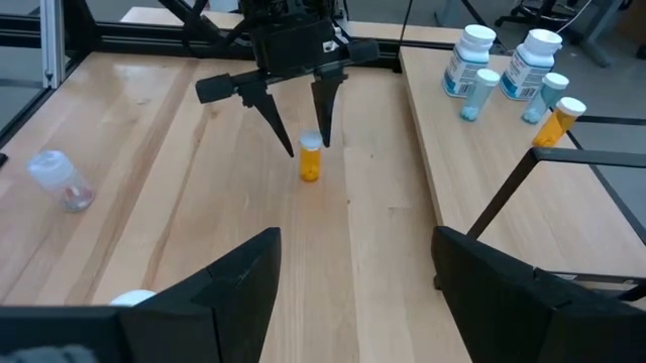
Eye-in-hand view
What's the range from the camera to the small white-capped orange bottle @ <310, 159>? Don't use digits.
Thirty-seven centimetres
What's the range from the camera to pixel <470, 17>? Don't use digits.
Two hundred ninety centimetres
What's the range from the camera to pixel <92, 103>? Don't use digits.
Forty-six centimetres
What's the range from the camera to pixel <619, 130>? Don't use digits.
One hundred ninety-four centimetres
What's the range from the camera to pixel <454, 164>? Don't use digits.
Thirty-seven centimetres
